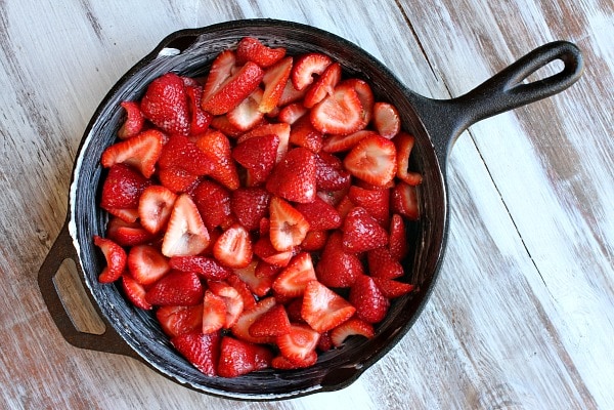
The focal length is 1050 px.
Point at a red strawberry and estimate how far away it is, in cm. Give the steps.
Location: (136, 152)
Endpoints: (100, 161), (161, 146)
Apparent span = sqrt((161 - 100)^2 + (161 - 146)^2) = 63 px
True span ≈ 5.1 cm
Depth = focal length * true span / apparent span = 1050 * 5.1 / 63 = 85.0 cm
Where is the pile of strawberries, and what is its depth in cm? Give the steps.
Location: (259, 209)
Endpoints: (219, 375), (299, 55)
Apparent span = sqrt((299 - 219)^2 + (375 - 55)^2) = 330 px
True span ≈ 27.3 cm
Depth = focal length * true span / apparent span = 1050 * 27.3 / 330 = 86.9 cm
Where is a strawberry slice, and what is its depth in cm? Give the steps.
Location: (167, 105)
Endpoints: (160, 77), (175, 133)
Apparent span = sqrt((175 - 160)^2 + (133 - 77)^2) = 58 px
True span ≈ 4.8 cm
Depth = focal length * true span / apparent span = 1050 * 4.8 / 58 = 86.9 cm
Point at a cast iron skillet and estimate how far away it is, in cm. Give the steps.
Location: (423, 233)
Endpoints: (50, 306), (578, 60)
Apparent span = sqrt((578 - 50)^2 + (306 - 60)^2) = 582 px
True span ≈ 47.4 cm
Depth = focal length * true span / apparent span = 1050 * 47.4 / 582 = 85.5 cm
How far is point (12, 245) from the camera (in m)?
0.923
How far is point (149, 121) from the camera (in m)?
0.880
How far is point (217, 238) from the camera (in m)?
0.885
